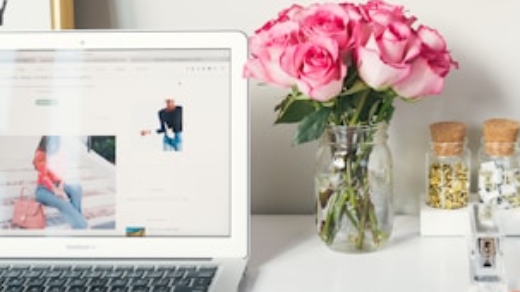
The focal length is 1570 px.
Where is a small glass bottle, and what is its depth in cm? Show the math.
Pixel: (500, 165)
Edge pixels: (489, 217), (501, 119)
Span in the image = sqrt((501 - 489)^2 + (217 - 119)^2) = 99 px
True span: about 9.3 cm
Distance = focal length * true span / span in the image = 1570 * 9.3 / 99 = 147.5 cm
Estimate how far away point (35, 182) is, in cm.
141.1
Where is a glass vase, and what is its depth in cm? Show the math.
Pixel: (354, 188)
Edge pixels: (354, 126), (354, 251)
Span in the image = 251 - 126 = 125 px
True span: about 11.4 cm
Distance = focal length * true span / span in the image = 1570 * 11.4 / 125 = 143.2 cm
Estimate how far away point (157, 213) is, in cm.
140.1
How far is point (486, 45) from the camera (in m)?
1.51
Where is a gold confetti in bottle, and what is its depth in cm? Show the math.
Pixel: (448, 167)
Edge pixels: (447, 208), (448, 122)
Span in the image = sqrt((448 - 447)^2 + (208 - 122)^2) = 86 px
True span: about 8.1 cm
Distance = focal length * true span / span in the image = 1570 * 8.1 / 86 = 147.9 cm
